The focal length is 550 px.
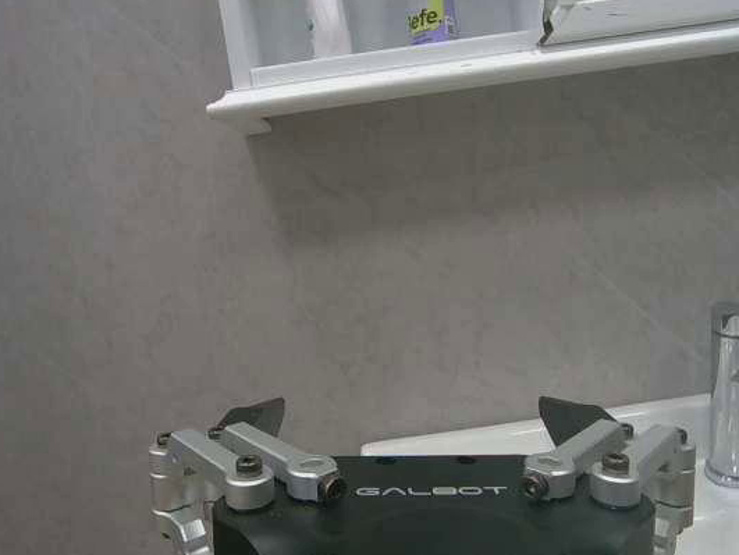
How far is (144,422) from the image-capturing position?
0.65 meters

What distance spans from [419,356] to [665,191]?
1.088 feet

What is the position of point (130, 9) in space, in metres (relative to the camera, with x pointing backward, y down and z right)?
(-0.579, -0.281, -0.250)

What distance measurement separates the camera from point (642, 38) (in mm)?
469

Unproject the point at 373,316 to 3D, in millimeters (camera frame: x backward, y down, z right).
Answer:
(-623, 45, 5)

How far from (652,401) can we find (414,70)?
46.6cm

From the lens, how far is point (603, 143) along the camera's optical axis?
23.31 inches

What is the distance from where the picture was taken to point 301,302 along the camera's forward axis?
0.62 m

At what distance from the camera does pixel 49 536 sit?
66.7 cm

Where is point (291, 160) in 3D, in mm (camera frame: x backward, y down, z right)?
(-599, -127, -85)

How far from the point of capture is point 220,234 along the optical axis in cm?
61.2

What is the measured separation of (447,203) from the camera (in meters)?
0.60

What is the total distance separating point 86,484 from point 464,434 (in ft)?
1.49

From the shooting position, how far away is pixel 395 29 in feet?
1.91

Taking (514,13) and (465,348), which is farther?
(465,348)

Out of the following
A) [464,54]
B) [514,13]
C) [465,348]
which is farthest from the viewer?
[465,348]

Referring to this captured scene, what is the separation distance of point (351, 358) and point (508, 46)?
0.36 metres

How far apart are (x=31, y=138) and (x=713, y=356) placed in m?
0.76

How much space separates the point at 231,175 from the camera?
60.2 cm

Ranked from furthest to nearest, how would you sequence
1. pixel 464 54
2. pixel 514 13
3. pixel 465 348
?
pixel 465 348 → pixel 514 13 → pixel 464 54

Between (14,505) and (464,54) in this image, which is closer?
(464,54)

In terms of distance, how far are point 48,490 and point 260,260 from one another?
383mm
